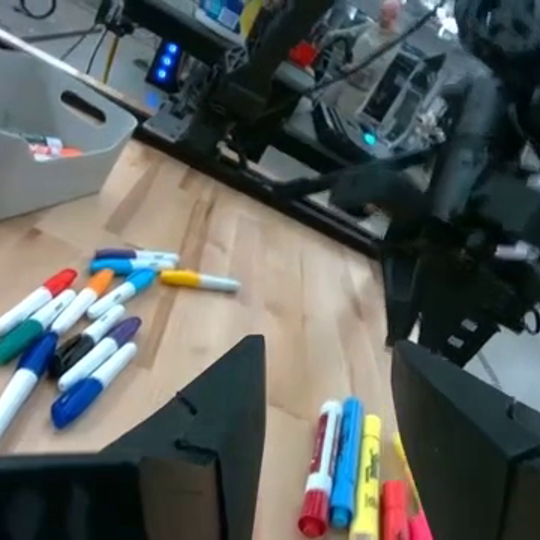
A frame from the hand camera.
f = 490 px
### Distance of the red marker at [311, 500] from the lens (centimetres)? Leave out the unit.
30.9

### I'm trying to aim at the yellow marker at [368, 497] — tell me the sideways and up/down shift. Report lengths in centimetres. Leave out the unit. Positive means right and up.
(+4.1, -19.7)

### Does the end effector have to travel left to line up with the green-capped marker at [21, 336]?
Yes

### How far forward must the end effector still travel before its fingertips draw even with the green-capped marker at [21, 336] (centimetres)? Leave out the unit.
17.0

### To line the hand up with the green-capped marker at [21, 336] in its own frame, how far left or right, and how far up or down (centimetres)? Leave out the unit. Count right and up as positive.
(-17.7, -8.3)

